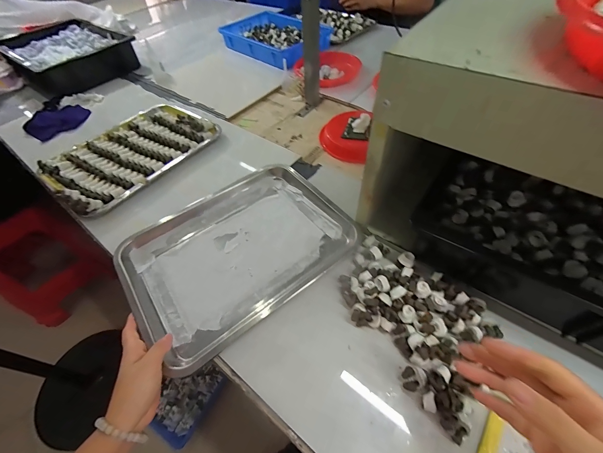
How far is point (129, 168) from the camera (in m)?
0.598
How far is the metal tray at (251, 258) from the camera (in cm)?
45.6
